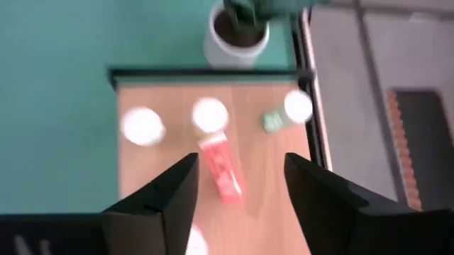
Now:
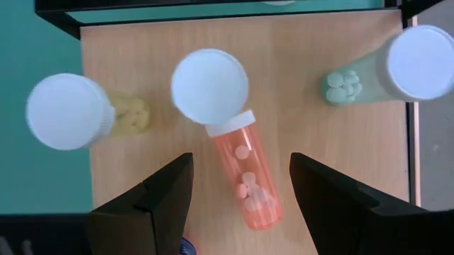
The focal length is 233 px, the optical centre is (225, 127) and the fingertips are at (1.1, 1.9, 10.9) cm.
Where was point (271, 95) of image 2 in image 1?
[234, 126]
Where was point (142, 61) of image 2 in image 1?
[158, 106]
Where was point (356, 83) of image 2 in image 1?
[278, 119]
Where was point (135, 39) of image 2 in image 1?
[154, 93]
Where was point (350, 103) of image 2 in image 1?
[276, 130]
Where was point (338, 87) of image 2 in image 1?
[270, 122]
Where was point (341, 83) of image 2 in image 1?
[271, 120]
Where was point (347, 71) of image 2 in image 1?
[274, 113]
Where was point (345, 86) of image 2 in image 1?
[274, 121]
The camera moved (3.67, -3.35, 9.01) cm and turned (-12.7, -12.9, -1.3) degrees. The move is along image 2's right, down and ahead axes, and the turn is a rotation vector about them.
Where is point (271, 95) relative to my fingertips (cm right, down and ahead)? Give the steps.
In image 1: (234, 126)
Lens distortion: small
Without the rotation = (234, 126) rotated by (12.7, 12.9, 1.3) degrees = (290, 73)
Disparity in y = 73 - 95 = -22 px
Pixels from centre = 73 - 127 = -54 px
Depth = (focal length · move down - pixels from centre · move ahead) / disparity = (233 · (-3.35) - (-54) · 9.01) / (-22) = (-780.55 - (-486.54)) / (-22) = -294.01 / (-22) = 13.4 cm
Right of the camera = (x - centre x) · depth / focal length = (271 - 225) · 13.4 / 233 = 2.6 cm
Down from the camera = (y - centre y) · depth / focal length = (95 - 127) · 13.4 / 233 = -1.8 cm
Offset = (right, down, depth) - fingertips = (2.6, -1.8, 13.4) - (1.1, 1.9, 10.9) = (1.5, -3.7, 2.5) cm
Would the fingertips close on that exact spot? no
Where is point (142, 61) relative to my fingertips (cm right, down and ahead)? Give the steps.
In image 1: (158, 106)
Lens distortion: small
Without the rotation = (158, 106) rotated by (12.7, 12.9, 1.3) degrees = (212, 53)
Disparity in x = 212 - 142 = 70 px
Pixels from centre = 212 - 225 = -13 px
Depth = (focal length · move right - pixels from centre · move ahead) / disparity = (233 · 3.67 - (-13) · 9.01) / 70 = (855.11 - (-117.13)) / 70 = 972.24 / 70 = 13.9 cm
Right of the camera = (x - centre x) · depth / focal length = (142 - 225) · 13.9 / 233 = -5.0 cm
Down from the camera = (y - centre y) · depth / focal length = (61 - 127) · 13.9 / 233 = -3.9 cm
Offset = (right, down, depth) - fingertips = (-5.0, -3.9, 13.9) - (1.1, 1.9, 10.9) = (-6.1, -5.8, 3.0) cm
Would the fingertips close on that exact spot? no
